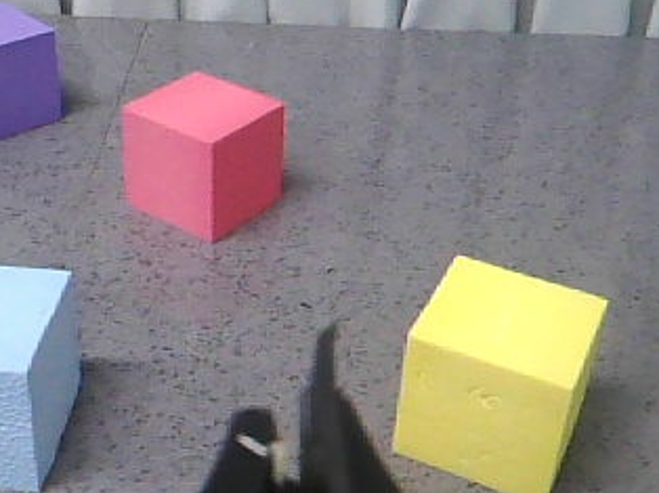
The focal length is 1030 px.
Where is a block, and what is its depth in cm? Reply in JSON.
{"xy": [500, 351], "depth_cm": 37.3}
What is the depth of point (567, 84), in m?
0.712
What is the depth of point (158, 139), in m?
0.525
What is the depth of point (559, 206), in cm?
57.6
